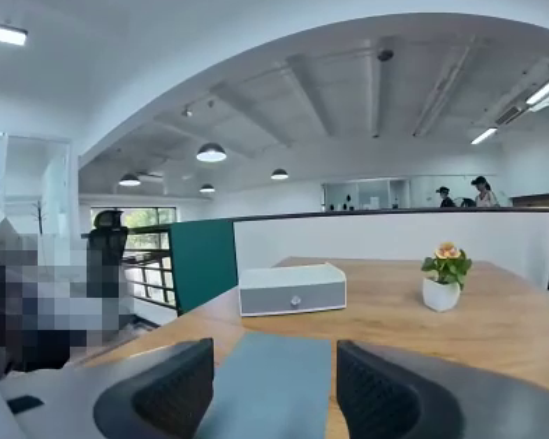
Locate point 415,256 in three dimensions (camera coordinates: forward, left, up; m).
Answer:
(0.894, -0.676, -0.167)

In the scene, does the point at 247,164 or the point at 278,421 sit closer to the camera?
the point at 278,421

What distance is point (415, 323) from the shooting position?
35.3 cm

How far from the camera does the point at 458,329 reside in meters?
0.299

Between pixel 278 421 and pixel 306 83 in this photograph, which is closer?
pixel 278 421

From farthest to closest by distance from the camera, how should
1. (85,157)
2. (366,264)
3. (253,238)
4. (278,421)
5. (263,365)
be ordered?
1. (85,157)
2. (253,238)
3. (366,264)
4. (263,365)
5. (278,421)

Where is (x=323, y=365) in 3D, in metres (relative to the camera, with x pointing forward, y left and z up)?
(0.261, -0.072, -0.210)

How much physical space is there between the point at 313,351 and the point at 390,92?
4.938 metres

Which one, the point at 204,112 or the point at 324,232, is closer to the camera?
the point at 324,232

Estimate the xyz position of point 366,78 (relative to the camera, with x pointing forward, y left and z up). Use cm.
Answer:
(339.3, -169.3, 261.7)

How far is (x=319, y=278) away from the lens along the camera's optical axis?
1.542ft

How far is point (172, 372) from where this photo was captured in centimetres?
5.9

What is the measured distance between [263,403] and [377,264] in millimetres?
804

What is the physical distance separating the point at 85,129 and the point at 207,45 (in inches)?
95.60

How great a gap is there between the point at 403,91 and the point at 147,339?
5132mm

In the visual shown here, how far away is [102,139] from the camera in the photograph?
84.94 inches

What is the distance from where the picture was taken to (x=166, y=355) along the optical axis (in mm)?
68

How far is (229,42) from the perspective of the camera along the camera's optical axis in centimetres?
135.2

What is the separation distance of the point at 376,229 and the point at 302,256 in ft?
1.327

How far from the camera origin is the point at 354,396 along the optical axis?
0.066 meters

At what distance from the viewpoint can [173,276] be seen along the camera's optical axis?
5.194ft

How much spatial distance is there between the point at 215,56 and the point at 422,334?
6.483ft

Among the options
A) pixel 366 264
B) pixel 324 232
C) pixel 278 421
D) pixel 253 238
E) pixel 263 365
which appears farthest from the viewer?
pixel 253 238
